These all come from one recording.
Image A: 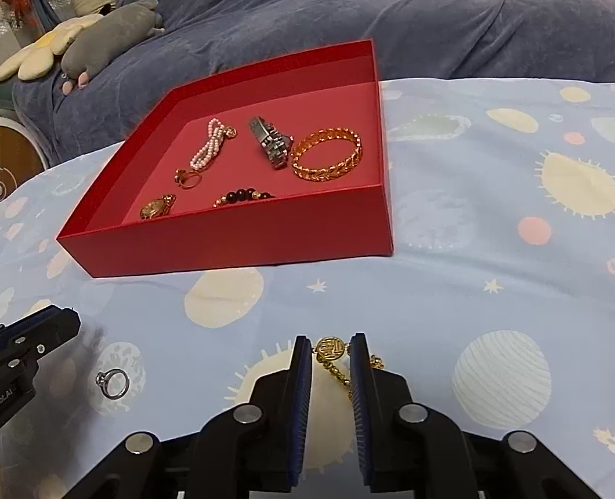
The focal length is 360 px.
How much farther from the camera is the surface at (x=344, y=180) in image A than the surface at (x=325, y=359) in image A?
82 millimeters.
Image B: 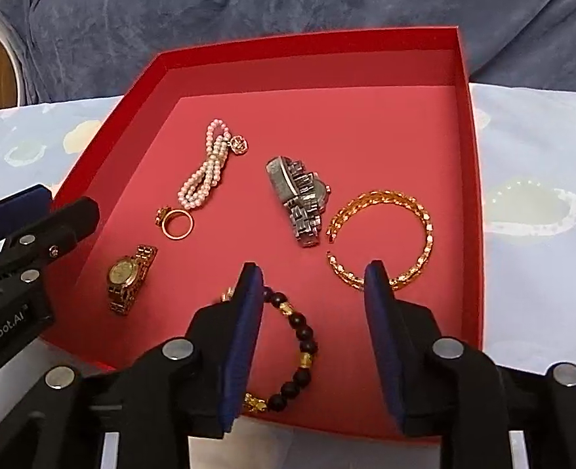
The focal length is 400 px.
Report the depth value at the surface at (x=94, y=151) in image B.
252 millimeters.
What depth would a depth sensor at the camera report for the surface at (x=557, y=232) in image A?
170 millimeters.
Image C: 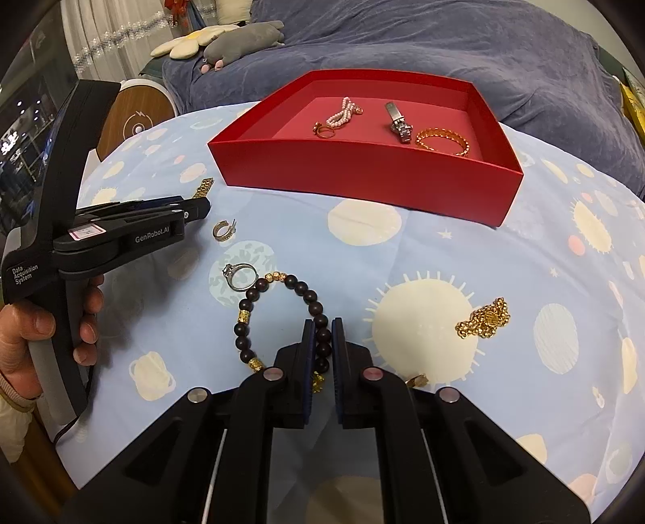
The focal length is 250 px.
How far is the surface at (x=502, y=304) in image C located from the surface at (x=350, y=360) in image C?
102 millimeters.
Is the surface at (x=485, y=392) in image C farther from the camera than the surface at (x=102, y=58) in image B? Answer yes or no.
No.
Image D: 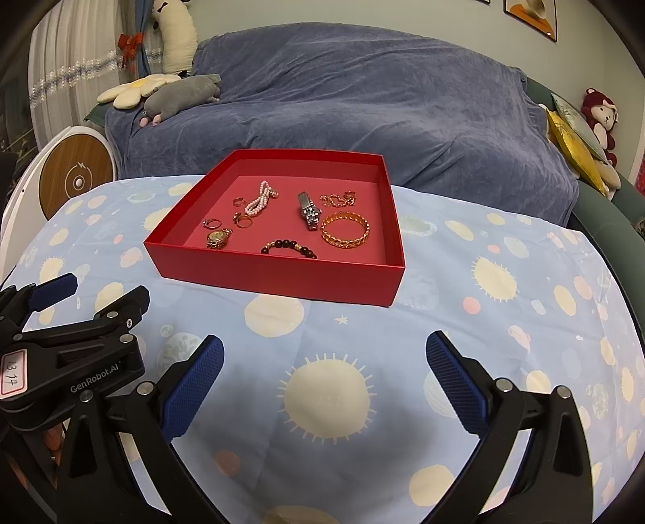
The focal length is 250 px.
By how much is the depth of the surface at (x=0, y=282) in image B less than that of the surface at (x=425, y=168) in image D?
623 millimeters.
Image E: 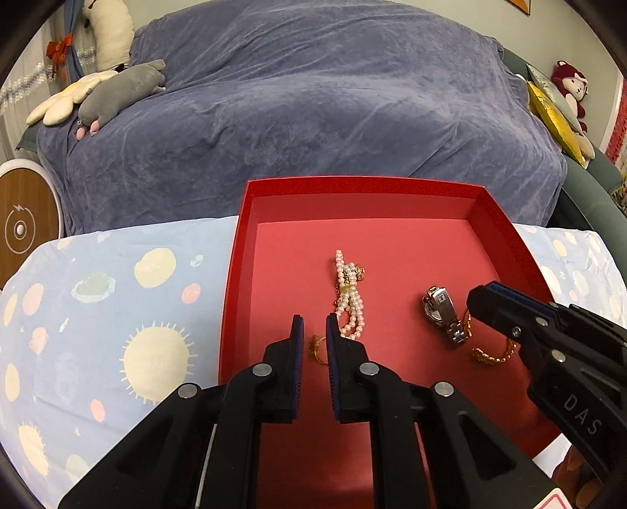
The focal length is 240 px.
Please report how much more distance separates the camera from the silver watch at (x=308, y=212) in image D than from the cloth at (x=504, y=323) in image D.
90 millimeters.
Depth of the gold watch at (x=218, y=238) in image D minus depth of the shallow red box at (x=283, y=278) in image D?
53 millimeters.
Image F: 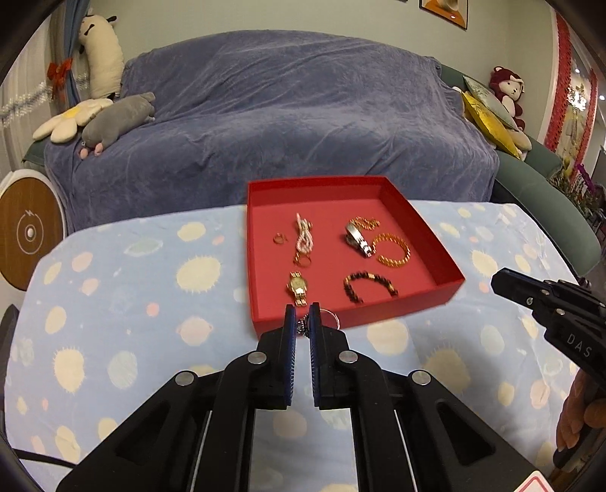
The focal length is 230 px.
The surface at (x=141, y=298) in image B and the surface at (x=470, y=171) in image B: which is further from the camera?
The surface at (x=141, y=298) in image B.
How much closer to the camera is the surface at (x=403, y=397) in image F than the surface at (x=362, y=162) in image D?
292 millimeters.
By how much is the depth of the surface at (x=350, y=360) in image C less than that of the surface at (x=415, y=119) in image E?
454 millimeters.
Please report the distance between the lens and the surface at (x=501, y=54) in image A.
609 millimeters.
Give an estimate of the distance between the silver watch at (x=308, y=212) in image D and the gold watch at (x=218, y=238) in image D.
108 millimeters.
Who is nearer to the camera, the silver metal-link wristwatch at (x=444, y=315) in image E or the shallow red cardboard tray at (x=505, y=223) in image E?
The silver metal-link wristwatch.
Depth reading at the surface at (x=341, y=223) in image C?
169 millimeters.
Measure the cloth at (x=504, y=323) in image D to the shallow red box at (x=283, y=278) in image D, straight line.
221 millimeters.
